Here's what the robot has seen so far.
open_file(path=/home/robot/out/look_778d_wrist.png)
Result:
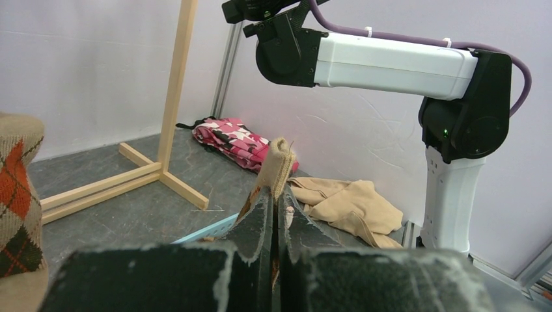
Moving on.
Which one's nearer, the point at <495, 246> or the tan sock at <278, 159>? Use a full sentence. Comparing how far the point at <495, 246> and the tan sock at <278, 159> are from the camera, the nearer is the tan sock at <278, 159>.
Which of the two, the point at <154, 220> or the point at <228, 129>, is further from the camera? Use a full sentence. As for the point at <154, 220> and the point at <228, 129>, the farther away is the point at <228, 129>.
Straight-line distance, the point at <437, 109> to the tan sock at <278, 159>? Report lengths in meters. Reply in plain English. Straight-line distance, the point at <437, 109> to the tan sock at <278, 159>: 0.313 m.
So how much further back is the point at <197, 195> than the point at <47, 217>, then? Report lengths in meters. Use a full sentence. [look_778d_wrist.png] Compared with the point at <47, 217>, the point at <197, 195> is farther from the lens by 0.148 m.
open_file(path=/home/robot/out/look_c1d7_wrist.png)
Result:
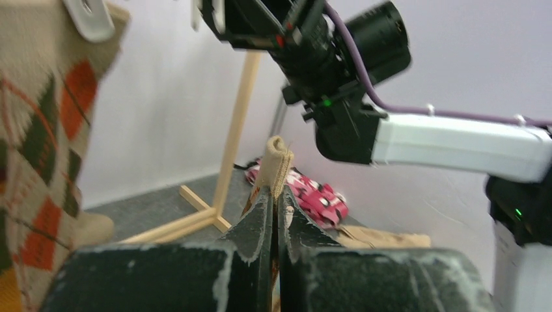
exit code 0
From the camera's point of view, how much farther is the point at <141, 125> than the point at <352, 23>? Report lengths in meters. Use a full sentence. In this image, the point at <141, 125> is behind the point at <352, 23> by roughly 0.369 m.
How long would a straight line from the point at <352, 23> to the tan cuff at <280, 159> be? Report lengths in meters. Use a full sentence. Between the point at <352, 23> and the tan cuff at <280, 159>, the distance is 0.199 m.
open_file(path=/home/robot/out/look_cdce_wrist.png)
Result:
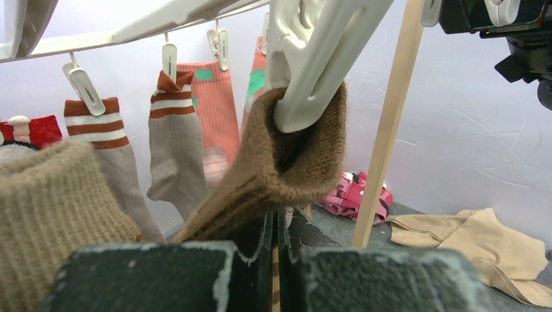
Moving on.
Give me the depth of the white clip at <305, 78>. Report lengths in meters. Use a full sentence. The estimated depth of the white clip at <305, 78> from the camera is 0.065 m.
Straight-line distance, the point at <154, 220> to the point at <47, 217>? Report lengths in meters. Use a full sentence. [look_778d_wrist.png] As the crow flies, the point at <154, 220> to the point at <47, 217> is 0.156 m.
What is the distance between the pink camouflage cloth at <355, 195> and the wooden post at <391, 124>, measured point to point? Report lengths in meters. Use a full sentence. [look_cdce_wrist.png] The distance separating the pink camouflage cloth at <355, 195> and the wooden post at <391, 124> is roughly 0.380 m.
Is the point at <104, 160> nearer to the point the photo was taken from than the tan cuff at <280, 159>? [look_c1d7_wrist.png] no
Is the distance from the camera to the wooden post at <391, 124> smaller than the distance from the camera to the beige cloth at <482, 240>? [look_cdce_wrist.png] yes
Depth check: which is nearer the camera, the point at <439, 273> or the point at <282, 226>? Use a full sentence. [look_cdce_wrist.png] Depth-wise, of the point at <439, 273> and the point at <282, 226>, the nearer is the point at <439, 273>.
